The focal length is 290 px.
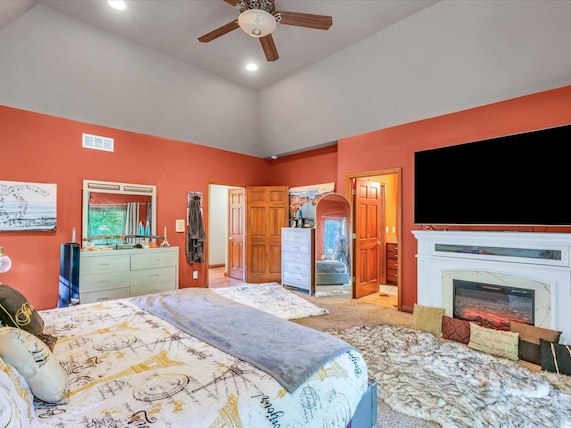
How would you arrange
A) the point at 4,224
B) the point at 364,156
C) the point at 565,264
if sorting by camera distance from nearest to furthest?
the point at 565,264
the point at 4,224
the point at 364,156

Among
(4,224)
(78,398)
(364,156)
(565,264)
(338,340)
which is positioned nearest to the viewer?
(78,398)

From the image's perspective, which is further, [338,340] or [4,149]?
[4,149]

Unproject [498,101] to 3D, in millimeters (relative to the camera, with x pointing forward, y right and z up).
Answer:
(3374, 2421, 1281)

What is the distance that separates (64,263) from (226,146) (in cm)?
326

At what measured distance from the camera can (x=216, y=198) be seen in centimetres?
825

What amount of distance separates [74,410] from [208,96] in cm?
465

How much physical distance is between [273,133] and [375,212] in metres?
2.51

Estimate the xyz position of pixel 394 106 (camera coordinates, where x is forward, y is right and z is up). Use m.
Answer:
(4.08, 1.52, 1.49)

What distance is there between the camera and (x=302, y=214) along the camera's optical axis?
5920mm

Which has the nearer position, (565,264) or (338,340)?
(338,340)

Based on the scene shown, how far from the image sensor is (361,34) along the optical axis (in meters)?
3.68

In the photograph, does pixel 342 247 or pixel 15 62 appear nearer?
pixel 15 62

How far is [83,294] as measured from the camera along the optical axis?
11.7 feet

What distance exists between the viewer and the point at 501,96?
3309 mm

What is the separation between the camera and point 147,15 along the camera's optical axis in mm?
3311

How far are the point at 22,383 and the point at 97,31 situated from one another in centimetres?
402

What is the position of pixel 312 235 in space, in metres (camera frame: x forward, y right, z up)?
(5.35, 0.49, -0.39)

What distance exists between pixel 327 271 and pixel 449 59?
3.52 metres

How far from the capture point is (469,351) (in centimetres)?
290

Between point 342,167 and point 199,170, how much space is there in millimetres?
2603

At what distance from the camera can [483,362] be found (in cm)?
268

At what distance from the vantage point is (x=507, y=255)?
311 cm
